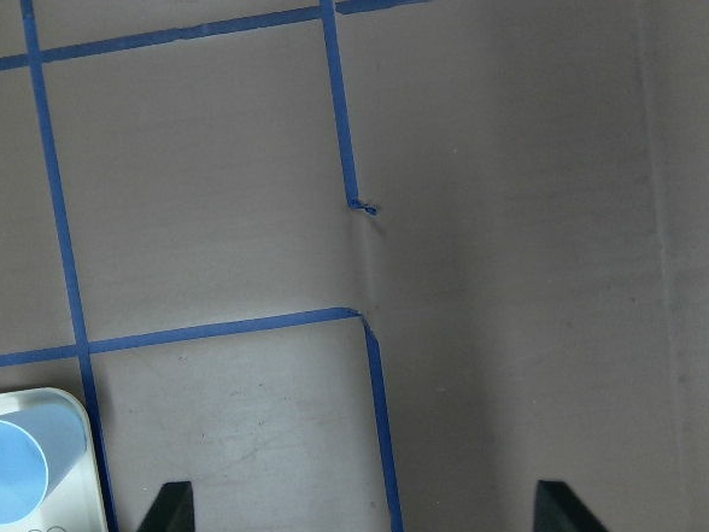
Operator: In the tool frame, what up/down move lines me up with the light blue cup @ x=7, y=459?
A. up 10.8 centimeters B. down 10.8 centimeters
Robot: B
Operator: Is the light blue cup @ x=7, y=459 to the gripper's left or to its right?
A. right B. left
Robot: B
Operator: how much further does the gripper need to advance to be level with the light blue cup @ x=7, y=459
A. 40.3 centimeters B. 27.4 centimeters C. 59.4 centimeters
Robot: B
